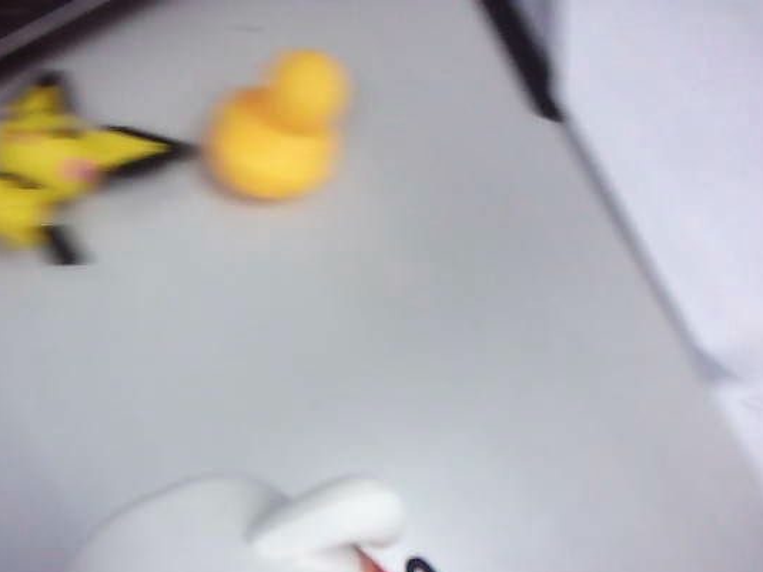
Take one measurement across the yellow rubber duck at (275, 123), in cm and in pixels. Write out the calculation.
Real size ≈ 4.8 cm
Opposite edges: (263, 197), (288, 52)
Size in the image = √((288 − 263)² + (197 − 52)²) = 147 px
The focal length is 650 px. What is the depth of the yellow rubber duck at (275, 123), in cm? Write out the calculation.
Distance = focal length × real size ÷ size in the image = 650 × 4.8 ÷ 147 = 21.2 cm
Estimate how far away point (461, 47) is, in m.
0.29
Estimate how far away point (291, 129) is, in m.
0.22
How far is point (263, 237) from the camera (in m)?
0.23
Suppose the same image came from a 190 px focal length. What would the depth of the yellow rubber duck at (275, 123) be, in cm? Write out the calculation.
Distance = focal length × real size ÷ size in the image = 190 × 4.8 ÷ 147 = 6.2 cm
